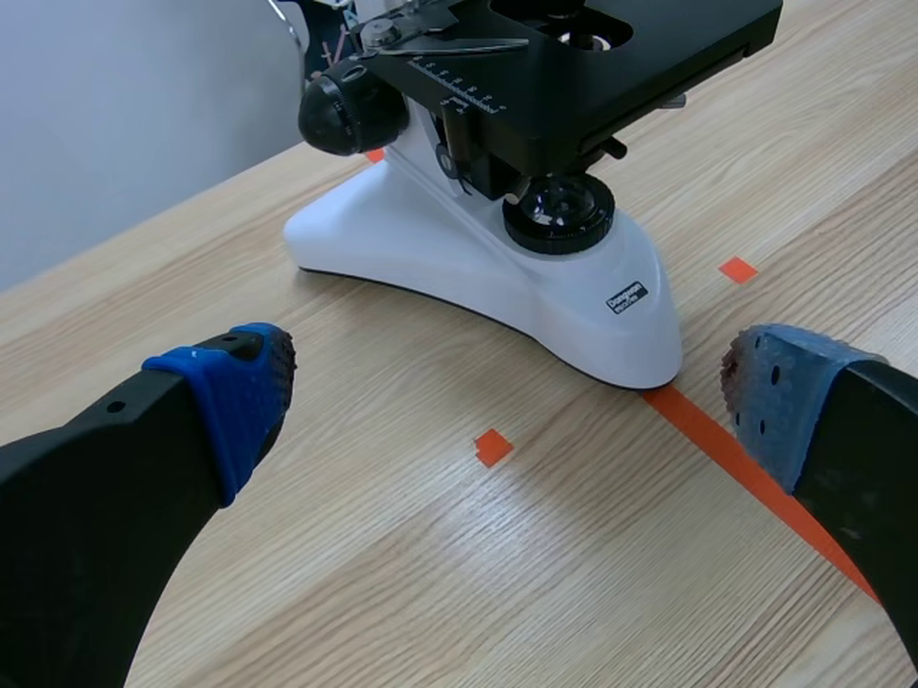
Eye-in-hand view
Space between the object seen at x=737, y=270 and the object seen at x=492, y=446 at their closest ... 19.7 cm
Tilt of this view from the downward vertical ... 38 degrees
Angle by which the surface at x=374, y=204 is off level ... 14 degrees
